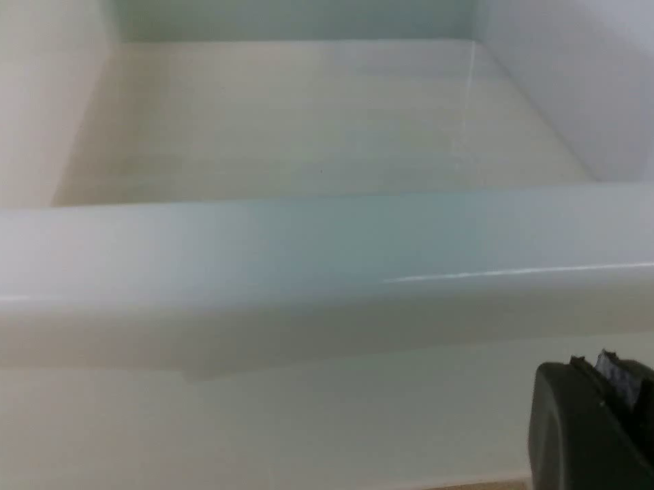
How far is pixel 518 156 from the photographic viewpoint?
1.430 ft

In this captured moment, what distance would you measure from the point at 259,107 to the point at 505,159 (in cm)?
19.0

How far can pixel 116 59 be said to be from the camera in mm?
536

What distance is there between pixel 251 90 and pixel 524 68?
22.8cm

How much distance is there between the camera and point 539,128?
18.50 inches

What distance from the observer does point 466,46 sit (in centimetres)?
59.3

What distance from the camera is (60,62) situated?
413mm

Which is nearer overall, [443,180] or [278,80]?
[443,180]

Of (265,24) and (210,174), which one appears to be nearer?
(210,174)

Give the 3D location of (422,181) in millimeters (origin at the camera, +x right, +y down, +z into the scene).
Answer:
(64, -43, 410)

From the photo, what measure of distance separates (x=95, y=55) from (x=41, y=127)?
14.7cm

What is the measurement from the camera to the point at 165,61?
54.0cm

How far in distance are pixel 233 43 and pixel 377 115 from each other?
0.178 m

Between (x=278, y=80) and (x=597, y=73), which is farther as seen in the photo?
(x=278, y=80)

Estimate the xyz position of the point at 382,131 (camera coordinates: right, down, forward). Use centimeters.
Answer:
(4.2, -8.5, 45.9)

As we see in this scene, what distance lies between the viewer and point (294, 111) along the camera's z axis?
1.572 feet

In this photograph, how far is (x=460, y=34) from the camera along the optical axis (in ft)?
1.939

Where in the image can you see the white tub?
(357, 271)
